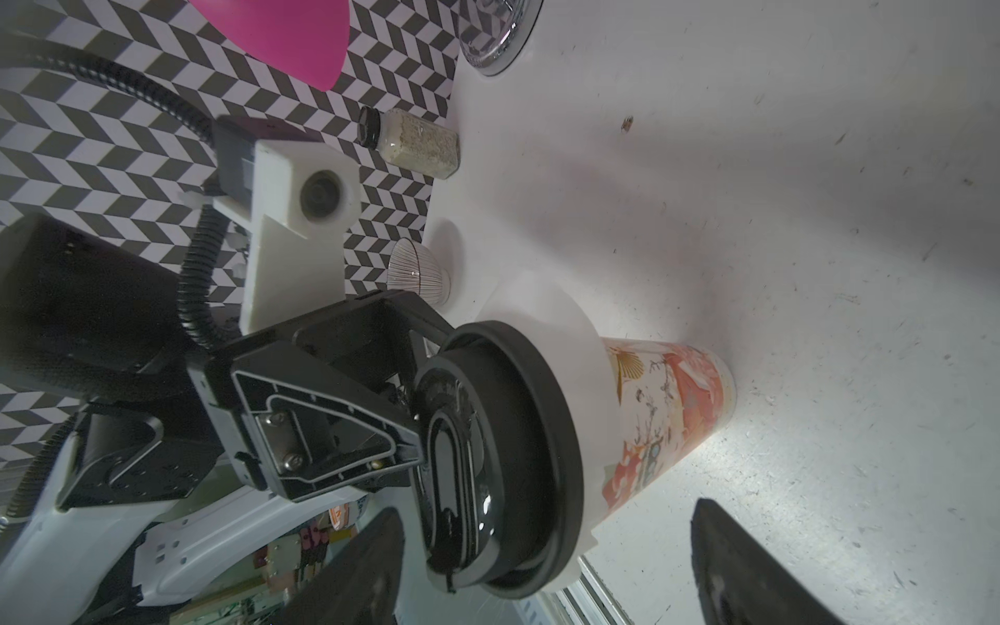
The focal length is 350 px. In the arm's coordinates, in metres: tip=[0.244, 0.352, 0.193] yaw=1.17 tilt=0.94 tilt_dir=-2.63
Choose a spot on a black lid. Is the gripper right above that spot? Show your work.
Black lid: pixel (519, 432)
Where the gripper would land: (532, 520)
Gap right in the picture ≈ -0.002 m
Gap up in the picture ≈ 0.022 m
Picture right, in the arm's axes = (cos(yaw), sin(yaw)) = (cos(1.17), sin(1.17)) = (0.390, 0.921)
Picture up, in the arm's axes = (-sin(yaw), cos(yaw)) = (-0.921, 0.390)
Move = gap right * picture right + gap up * picture up = -0.002 * (0.390, 0.921) + 0.022 * (-0.921, 0.390) = (-0.021, 0.007) m
Goal = tip + move = (0.244, 0.352) + (-0.021, 0.007) = (0.223, 0.359) m
Length of the move = sqrt((-0.021)^2 + 0.007^2) = 0.022 m
Lined up (within 0.02 m)? 0.022 >= 0.02, so no
